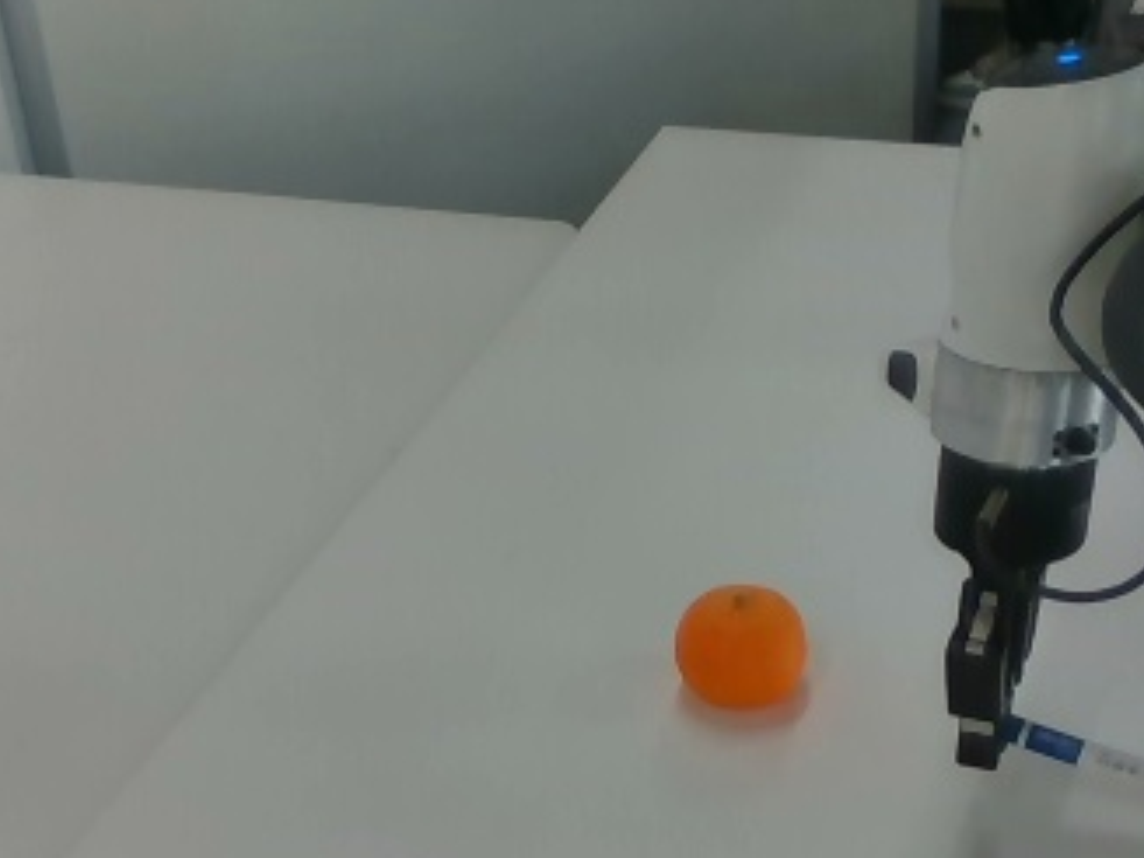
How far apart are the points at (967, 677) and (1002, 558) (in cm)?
6.1
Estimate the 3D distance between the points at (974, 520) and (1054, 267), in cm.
13.1
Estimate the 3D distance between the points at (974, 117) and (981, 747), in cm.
31.8
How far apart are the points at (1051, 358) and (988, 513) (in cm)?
8.4
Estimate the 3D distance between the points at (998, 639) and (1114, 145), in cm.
24.6
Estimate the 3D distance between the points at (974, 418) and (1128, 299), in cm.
13.0
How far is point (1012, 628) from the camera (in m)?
1.047
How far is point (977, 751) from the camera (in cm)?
108.8
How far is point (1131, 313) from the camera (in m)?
0.863
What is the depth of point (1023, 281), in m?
0.944
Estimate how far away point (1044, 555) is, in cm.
101.5
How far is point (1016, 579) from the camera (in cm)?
102.8
